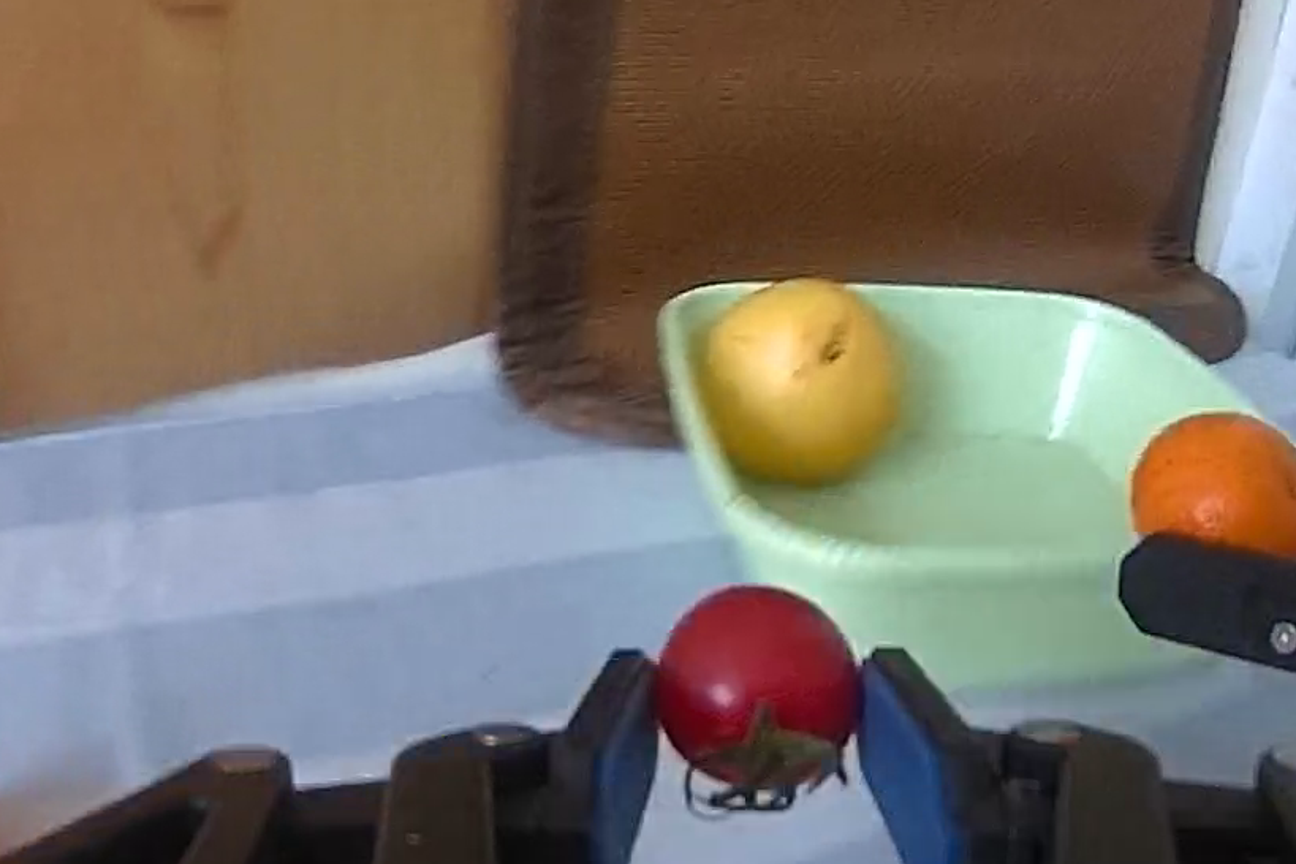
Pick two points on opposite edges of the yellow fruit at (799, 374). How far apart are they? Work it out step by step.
Real size ≈ 6.5 cm
Edges: (763, 286), (843, 481)
Size in the image = √((843 − 763)² + (481 − 286)²) = 211 px
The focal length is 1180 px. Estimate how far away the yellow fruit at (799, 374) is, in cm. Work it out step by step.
Depth = focal length × real size ÷ size in the image = 1180 × 6.5 ÷ 211 = 36.4 cm
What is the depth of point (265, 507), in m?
0.339
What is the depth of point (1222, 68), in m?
0.576
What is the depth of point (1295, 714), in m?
0.302
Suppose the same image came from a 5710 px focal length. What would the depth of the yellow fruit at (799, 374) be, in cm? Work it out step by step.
Depth = focal length × real size ÷ size in the image = 5710 × 6.5 ÷ 211 = 175.9 cm
